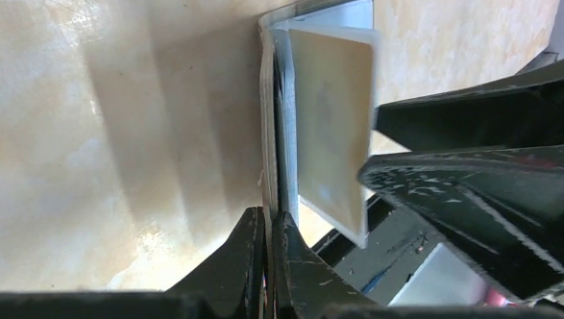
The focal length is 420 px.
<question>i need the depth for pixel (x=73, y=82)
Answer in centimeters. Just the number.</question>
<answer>13.0</answer>
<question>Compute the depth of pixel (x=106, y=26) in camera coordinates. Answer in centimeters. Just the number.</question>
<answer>13.3</answer>
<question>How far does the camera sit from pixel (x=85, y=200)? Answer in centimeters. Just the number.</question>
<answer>14.5</answer>
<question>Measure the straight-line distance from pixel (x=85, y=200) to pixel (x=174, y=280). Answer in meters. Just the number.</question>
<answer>0.065</answer>
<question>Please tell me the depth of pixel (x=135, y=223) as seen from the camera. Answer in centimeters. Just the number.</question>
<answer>16.5</answer>
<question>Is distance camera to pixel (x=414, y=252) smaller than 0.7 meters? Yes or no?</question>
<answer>Yes.</answer>
